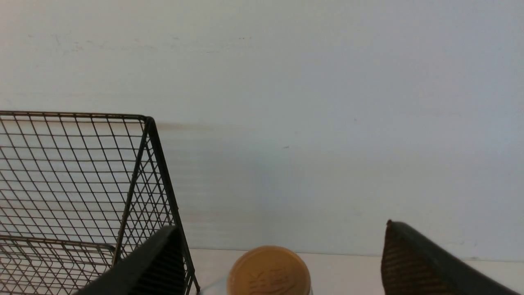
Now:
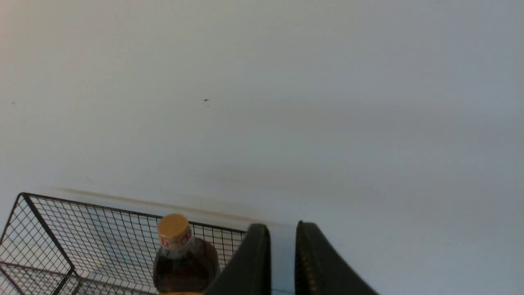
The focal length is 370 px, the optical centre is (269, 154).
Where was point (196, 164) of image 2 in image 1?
[19, 18]
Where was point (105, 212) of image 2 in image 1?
out of view
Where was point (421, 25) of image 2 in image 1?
out of view
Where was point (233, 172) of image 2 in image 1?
[78, 23]
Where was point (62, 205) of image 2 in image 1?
out of view
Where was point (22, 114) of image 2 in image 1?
out of view
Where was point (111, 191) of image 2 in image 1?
out of view
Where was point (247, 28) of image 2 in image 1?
out of view
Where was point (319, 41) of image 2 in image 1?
out of view
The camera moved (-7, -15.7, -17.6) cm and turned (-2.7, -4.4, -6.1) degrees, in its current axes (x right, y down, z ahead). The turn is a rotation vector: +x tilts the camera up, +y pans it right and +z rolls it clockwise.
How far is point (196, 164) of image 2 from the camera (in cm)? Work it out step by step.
Match in image 1: (19, 18)
Lens distortion: small
Corrected for the turn = (19, 18) rotated by (2.7, 4.4, 6.1) degrees = (70, -19)
Parallax in y = -19 − 164 = -183 px
Pixels from centre = -19 − 154 = -173 px
Depth = (focal length × move down − pixels from centre × move ahead) ÷ parallax = (370 × (-15.7) − (-173) × (-17.6)) ÷ (-183) = (-5809 − 3044.8) ÷ (-183) = -8853.8 ÷ (-183) = 48.4 cm
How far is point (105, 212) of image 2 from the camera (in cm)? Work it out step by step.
Match in image 1: out of view, so can't triangulate
Depth ≈ 60.3 cm
